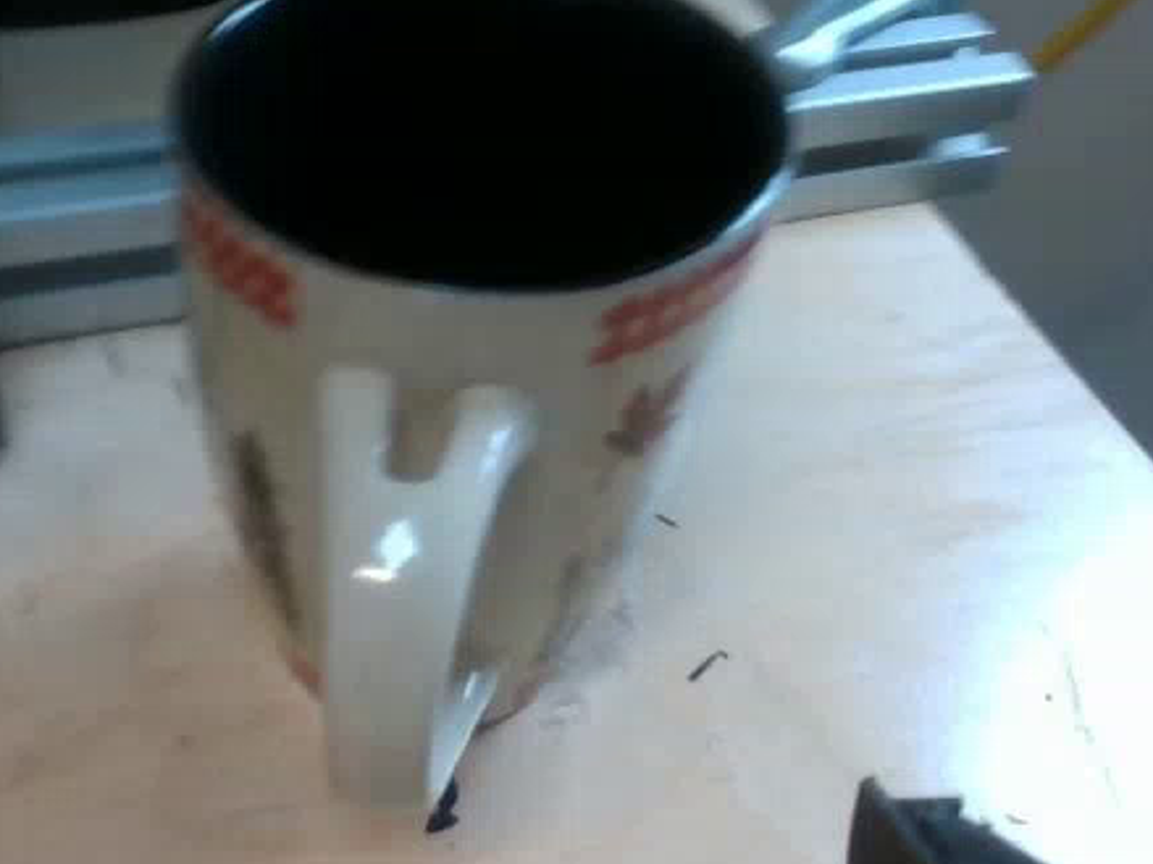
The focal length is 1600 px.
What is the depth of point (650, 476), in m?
0.224
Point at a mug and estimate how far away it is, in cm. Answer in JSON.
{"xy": [481, 193], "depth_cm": 26.0}
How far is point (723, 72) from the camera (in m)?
0.225
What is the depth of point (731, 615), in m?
0.294
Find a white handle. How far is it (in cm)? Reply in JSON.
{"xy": [400, 539], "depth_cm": 18.6}
